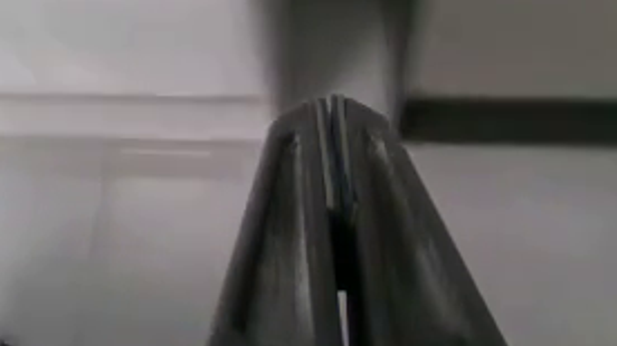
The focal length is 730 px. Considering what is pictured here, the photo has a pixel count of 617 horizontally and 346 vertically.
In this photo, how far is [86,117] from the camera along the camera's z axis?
1101 mm

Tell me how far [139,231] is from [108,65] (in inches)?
9.53

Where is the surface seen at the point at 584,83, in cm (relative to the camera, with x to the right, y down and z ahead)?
(38.6, -12.7, 105.4)

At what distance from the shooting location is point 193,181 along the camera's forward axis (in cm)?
107.2

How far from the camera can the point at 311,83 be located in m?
1.13

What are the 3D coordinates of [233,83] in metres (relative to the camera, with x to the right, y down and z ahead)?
(-0.113, -0.134, 1.086)

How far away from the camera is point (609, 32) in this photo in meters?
0.93

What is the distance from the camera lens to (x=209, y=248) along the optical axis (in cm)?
104.6

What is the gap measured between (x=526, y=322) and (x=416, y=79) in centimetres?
36.5

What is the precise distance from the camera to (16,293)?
104.0 centimetres

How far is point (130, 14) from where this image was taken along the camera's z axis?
2.950 feet

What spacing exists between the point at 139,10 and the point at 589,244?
686 millimetres

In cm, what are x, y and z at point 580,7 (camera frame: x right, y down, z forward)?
(31.7, -19.5, 87.7)

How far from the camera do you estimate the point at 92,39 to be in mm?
973

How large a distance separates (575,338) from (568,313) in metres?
0.03

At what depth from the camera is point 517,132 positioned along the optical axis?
3.574ft
